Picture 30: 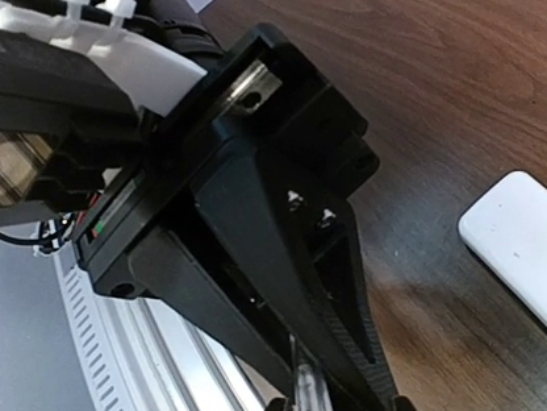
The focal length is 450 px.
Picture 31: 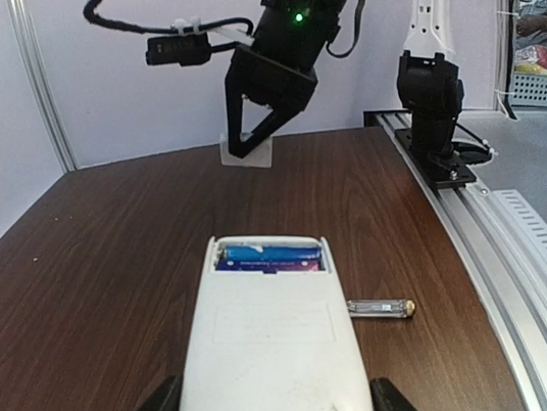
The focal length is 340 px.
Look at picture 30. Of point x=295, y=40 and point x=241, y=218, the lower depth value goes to point x=241, y=218.
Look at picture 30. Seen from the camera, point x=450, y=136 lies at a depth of eleven inches.
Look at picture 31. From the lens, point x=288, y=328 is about four inches away.
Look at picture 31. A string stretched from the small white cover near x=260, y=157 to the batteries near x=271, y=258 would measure eight inches.
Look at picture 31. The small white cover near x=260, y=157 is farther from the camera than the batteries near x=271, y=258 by seven inches.
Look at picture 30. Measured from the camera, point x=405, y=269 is ten inches away.
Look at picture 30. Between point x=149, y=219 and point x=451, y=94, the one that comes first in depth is point x=149, y=219.
